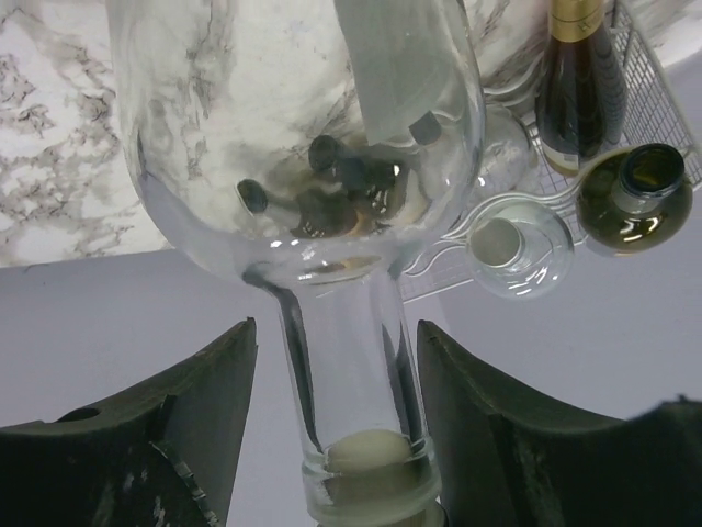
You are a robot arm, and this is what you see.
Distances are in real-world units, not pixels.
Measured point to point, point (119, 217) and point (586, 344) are 0.635 metres apart.
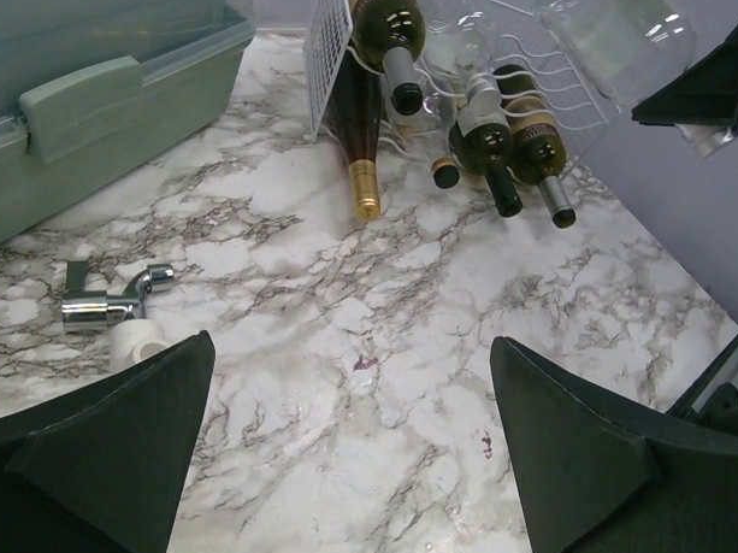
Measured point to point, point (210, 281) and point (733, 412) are 0.571 metres apart.
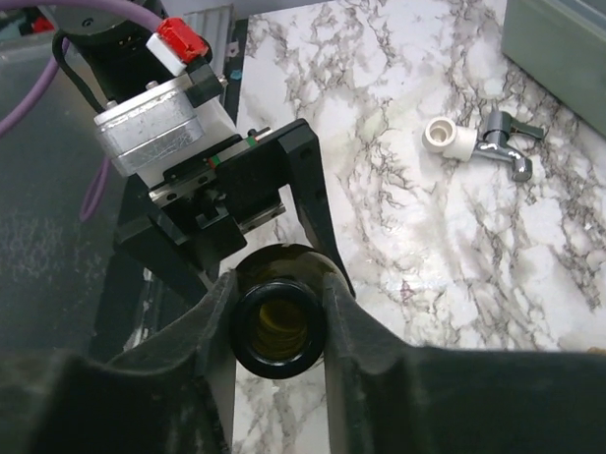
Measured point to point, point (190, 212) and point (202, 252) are 0.033 metres apart.
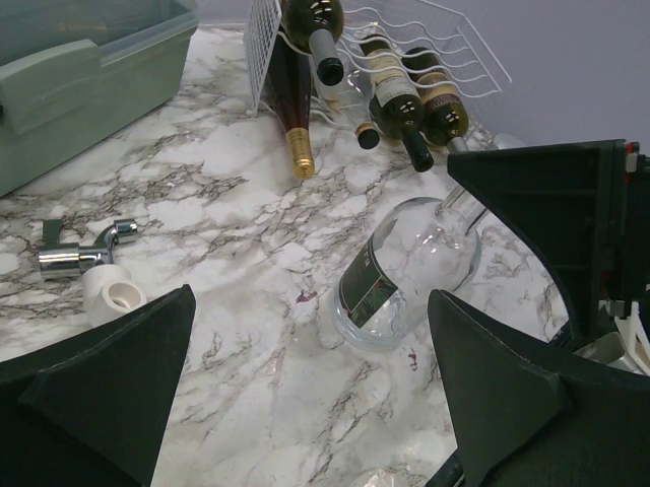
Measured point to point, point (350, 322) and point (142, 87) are 0.347 metres apart.
